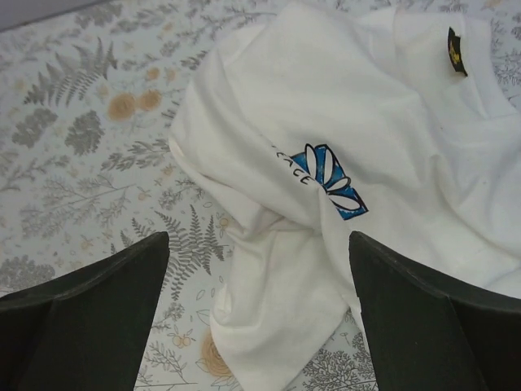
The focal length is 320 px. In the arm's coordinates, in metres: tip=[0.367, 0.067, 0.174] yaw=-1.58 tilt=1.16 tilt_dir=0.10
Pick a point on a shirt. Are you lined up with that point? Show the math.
Shirt: pixel (259, 318)
Where the gripper would land if lowered straight down: (302, 264)
Gap right in the picture ≈ -0.042 m
Gap up in the picture ≈ -0.048 m
Picture right, in the arm's axes = (cos(yaw), sin(yaw)) = (cos(-1.58), sin(-1.58)) = (-0.009, -1.000)
Picture up, in the arm's axes = (-sin(yaw), cos(yaw)) = (1.000, -0.009)
Move = gap right * picture right + gap up * picture up = -0.042 * (-0.009, -1.000) + (-0.048) * (1.000, -0.009) = (-0.048, 0.042) m
New position = tip + move = (0.367, 0.067) + (-0.048, 0.042) = (0.319, 0.109) m
Length of the move = sqrt((-0.048)^2 + 0.042^2) = 0.064 m
Lined up (within 0.02 m)? 0.064 >= 0.02, so no
